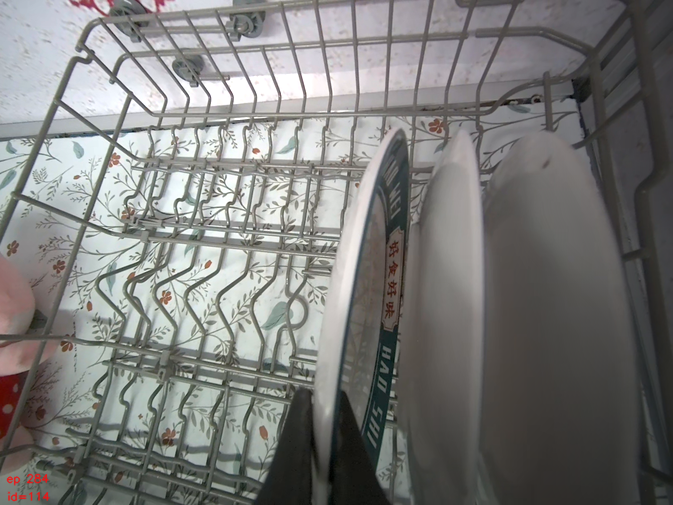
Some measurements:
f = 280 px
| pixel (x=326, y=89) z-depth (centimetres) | 29.8 |
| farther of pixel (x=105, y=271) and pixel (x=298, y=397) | pixel (x=105, y=271) |
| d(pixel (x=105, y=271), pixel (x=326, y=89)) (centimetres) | 29.5 |
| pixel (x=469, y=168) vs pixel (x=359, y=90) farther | pixel (x=359, y=90) |
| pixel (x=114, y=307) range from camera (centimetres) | 25.3 |
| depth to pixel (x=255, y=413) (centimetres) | 23.5 |
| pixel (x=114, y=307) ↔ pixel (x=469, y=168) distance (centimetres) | 30.5 |
